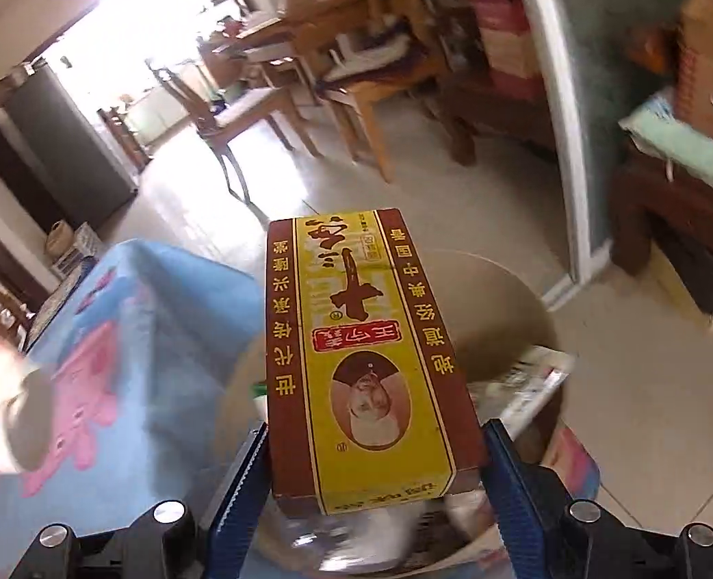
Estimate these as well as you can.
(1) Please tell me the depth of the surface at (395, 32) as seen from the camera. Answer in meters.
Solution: 1.547 m.
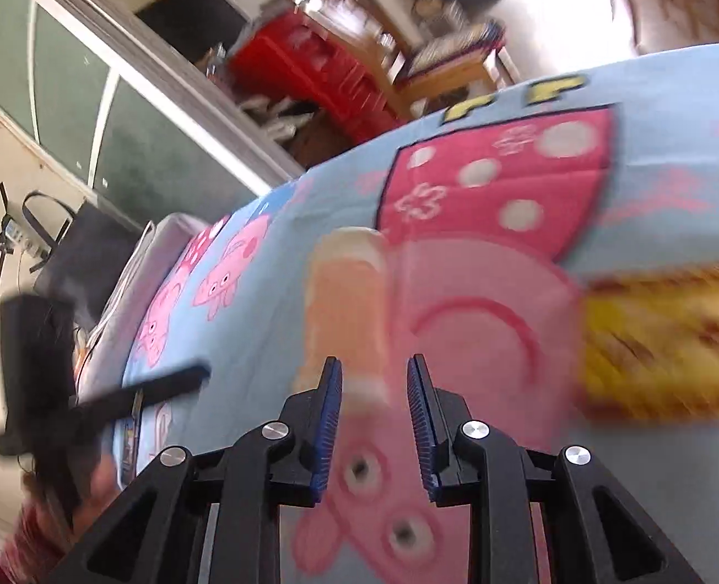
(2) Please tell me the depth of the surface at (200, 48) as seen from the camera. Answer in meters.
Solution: 1.142 m.
